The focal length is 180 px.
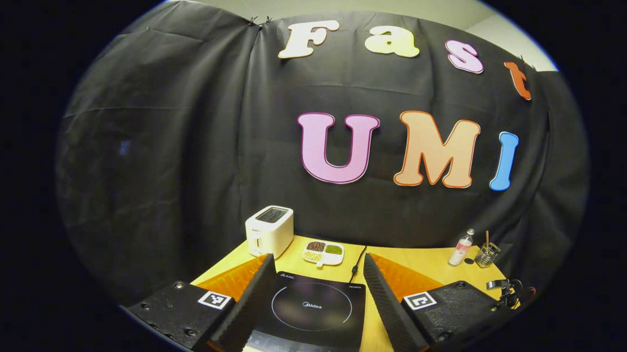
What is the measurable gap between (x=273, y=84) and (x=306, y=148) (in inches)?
13.91

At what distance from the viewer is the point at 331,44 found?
56.1 cm

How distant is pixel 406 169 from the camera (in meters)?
0.57

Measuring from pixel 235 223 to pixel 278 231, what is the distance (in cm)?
32.8

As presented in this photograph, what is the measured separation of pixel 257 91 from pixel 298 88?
0.657ft

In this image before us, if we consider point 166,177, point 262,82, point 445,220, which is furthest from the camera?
point 262,82

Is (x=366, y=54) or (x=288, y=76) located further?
(x=288, y=76)

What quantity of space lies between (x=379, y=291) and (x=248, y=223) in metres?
0.55

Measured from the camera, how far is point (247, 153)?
0.76 m

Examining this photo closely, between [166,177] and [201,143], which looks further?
[201,143]

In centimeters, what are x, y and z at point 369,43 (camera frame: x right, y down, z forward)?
(21.2, -59.9, 51.1)

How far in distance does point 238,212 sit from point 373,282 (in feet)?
2.59

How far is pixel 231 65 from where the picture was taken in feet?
2.08

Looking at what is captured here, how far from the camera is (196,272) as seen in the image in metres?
0.60

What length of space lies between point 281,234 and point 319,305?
1.040ft

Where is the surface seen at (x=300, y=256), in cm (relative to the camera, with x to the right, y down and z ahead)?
(-5.1, 34.0, 61.7)

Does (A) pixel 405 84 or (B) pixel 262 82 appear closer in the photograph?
(A) pixel 405 84

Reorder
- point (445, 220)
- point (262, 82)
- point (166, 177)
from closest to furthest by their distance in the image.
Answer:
point (166, 177), point (445, 220), point (262, 82)

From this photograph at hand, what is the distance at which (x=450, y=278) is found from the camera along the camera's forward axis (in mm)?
414

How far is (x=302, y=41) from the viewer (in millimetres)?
593

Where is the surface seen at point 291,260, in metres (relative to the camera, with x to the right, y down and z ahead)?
(-0.082, 0.344, 0.587)

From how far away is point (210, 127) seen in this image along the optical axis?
2.096ft

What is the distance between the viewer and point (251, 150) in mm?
747
